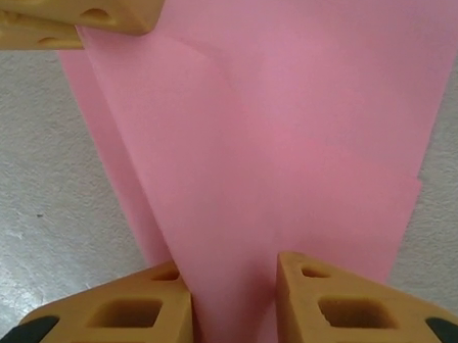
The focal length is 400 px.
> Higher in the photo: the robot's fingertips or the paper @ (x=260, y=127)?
the paper @ (x=260, y=127)
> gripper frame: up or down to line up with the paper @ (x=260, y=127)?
up
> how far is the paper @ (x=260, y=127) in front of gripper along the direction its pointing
21 mm
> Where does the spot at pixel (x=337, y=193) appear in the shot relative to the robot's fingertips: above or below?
above
